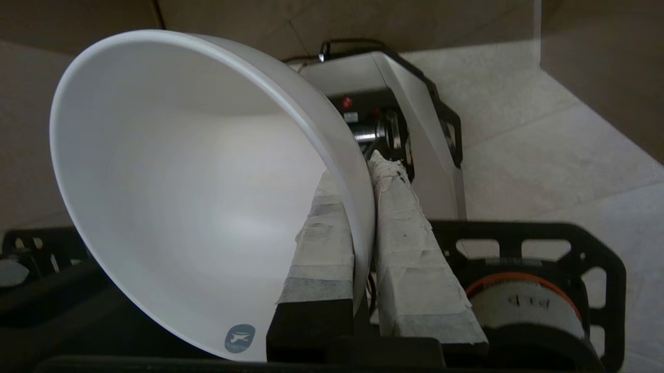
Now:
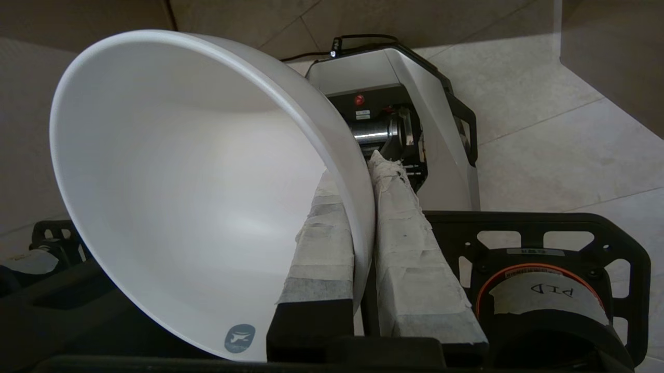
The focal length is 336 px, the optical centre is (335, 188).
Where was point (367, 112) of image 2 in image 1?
[355, 115]
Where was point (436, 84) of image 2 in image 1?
[422, 88]
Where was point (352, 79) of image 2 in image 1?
[340, 82]
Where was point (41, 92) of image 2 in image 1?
[26, 93]
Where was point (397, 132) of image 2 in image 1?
[385, 135]
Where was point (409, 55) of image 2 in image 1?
[396, 60]
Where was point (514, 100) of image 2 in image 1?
[498, 104]
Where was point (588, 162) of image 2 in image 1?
[568, 164]
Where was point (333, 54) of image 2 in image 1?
[321, 58]
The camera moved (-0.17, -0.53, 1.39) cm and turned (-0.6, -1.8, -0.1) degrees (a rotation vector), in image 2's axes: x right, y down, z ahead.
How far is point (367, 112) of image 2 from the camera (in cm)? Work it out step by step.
In image 1: (355, 115)
Lens distortion: small
With the camera's turn undone = (355, 115) rotated by (0.6, 1.8, 0.1) degrees = (366, 111)
Disparity in x = 366 - 367 = -1 px, too small to triangulate
Depth ≈ 99.3 cm
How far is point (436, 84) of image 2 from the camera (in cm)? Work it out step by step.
In image 1: (422, 88)
Lens distortion: small
With the camera's turn undone = (422, 88) rotated by (0.6, 1.8, 0.1) degrees = (434, 83)
Disparity in x = 434 - 436 = -2 px, too small to triangulate
Depth ≈ 88.6 cm
